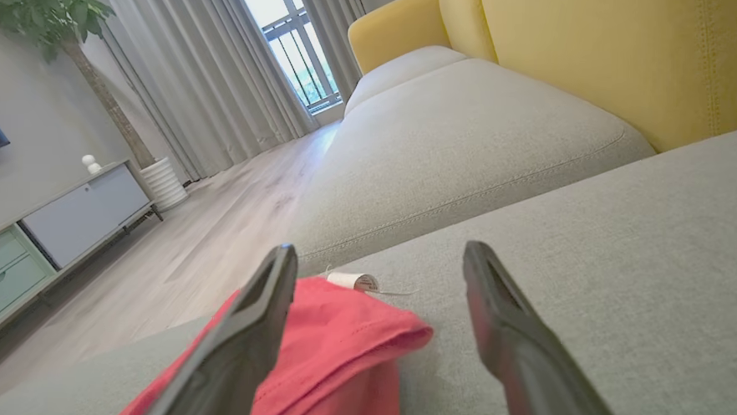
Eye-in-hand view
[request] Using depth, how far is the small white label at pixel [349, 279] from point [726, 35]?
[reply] approximately 1.6 feet
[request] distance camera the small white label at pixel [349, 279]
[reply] approximately 0.8 feet
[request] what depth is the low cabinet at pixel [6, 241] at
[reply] approximately 6.3 feet
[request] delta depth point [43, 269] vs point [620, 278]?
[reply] approximately 5.9 feet
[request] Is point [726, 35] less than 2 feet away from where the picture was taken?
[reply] yes
